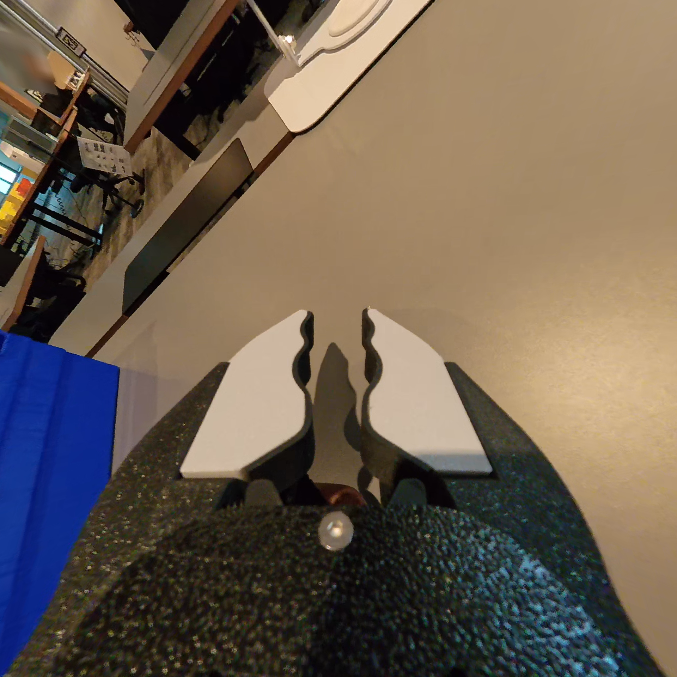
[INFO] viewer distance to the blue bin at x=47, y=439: 0.238 meters.
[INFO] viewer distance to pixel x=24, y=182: 3.198 meters.
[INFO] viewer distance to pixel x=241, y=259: 0.258 meters.
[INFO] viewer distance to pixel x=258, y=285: 0.232 meters.
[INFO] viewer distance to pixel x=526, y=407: 0.111 meters.
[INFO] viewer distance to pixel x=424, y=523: 0.051 meters.
